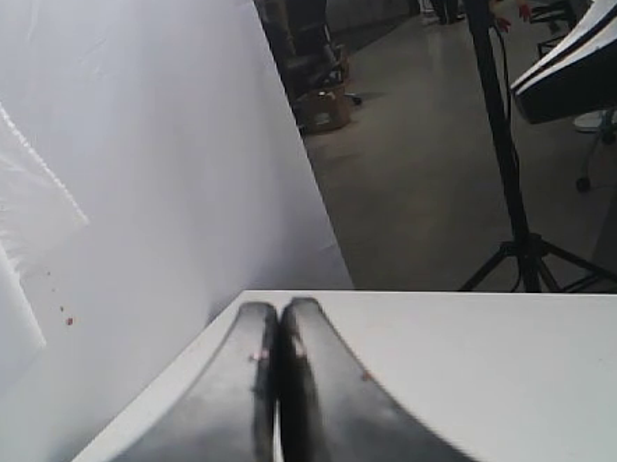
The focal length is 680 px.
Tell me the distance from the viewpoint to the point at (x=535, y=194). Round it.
Approximately 2.9 metres.
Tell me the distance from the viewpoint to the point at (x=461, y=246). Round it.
Approximately 2.7 metres.
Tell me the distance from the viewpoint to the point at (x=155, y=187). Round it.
Approximately 0.9 metres.
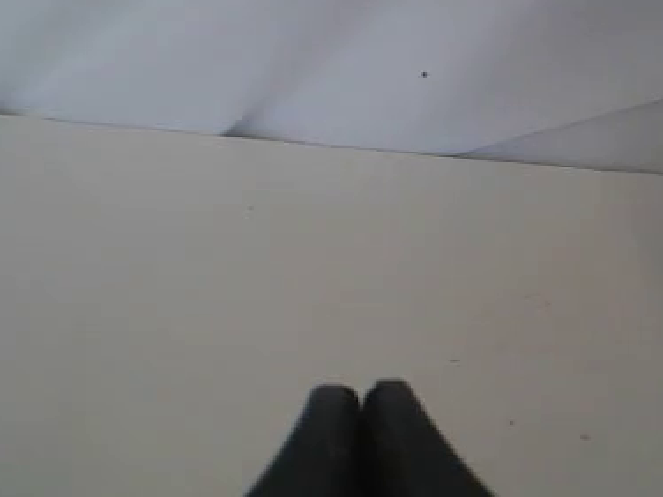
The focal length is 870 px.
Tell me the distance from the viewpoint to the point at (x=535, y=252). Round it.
Approximately 0.5 metres.
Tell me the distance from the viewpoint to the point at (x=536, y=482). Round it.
Approximately 0.4 metres.
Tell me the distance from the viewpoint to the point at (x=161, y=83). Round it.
Approximately 0.6 metres.
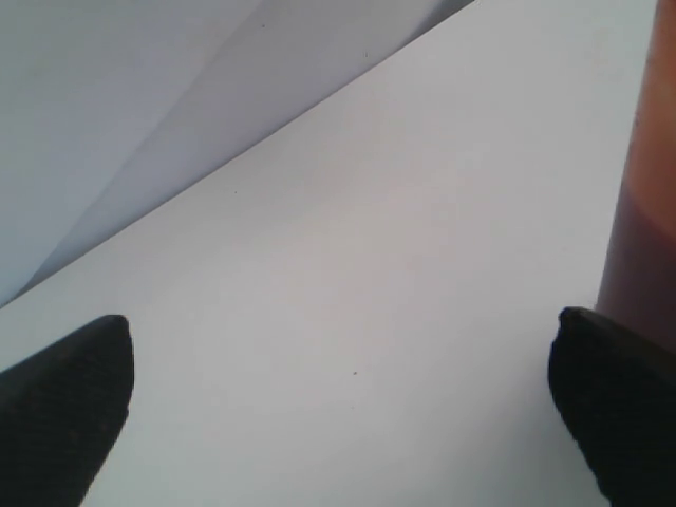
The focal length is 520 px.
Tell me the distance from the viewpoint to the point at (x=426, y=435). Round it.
Approximately 0.2 metres.
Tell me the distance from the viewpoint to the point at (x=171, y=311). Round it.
Approximately 0.3 metres.
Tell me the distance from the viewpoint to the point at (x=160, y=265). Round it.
Approximately 0.3 metres.
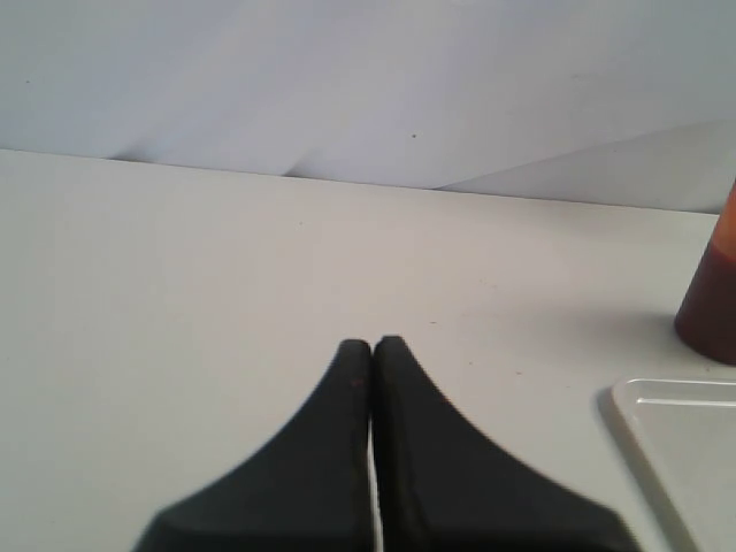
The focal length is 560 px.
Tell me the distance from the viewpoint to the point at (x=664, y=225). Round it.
Approximately 0.7 metres.
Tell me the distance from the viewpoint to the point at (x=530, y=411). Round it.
Approximately 0.4 metres.
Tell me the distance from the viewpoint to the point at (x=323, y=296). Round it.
Approximately 0.4 metres.
